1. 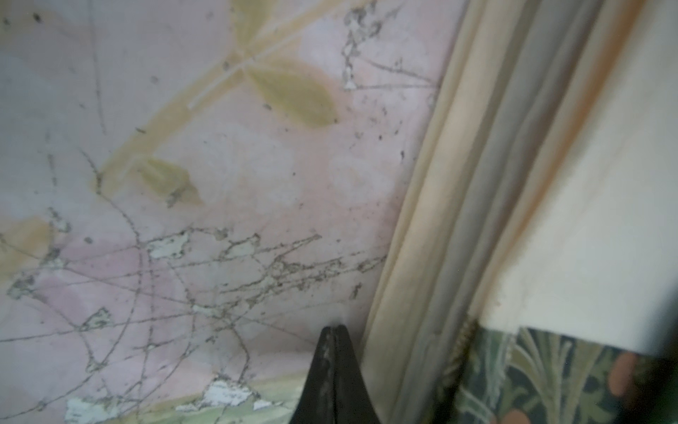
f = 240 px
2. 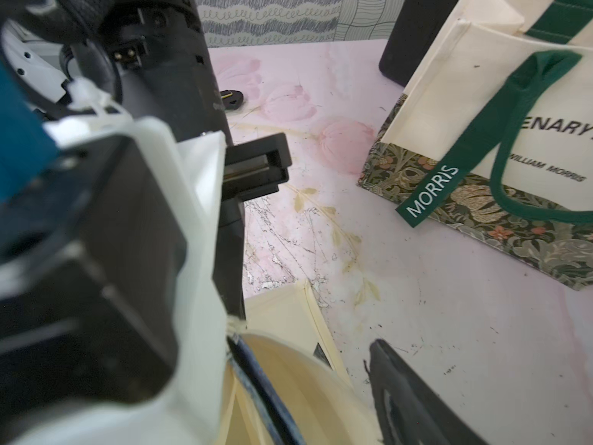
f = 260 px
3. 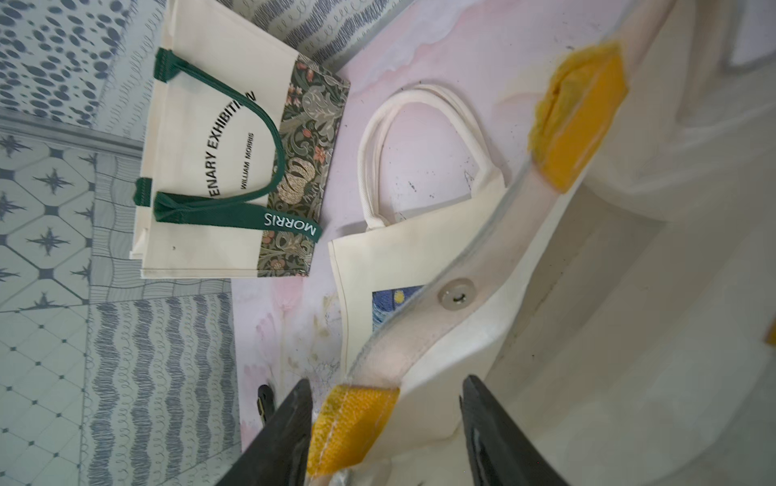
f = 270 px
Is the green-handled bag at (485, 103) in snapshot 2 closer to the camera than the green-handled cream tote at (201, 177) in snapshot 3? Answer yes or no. yes
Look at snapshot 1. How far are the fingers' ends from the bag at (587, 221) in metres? 0.091 metres
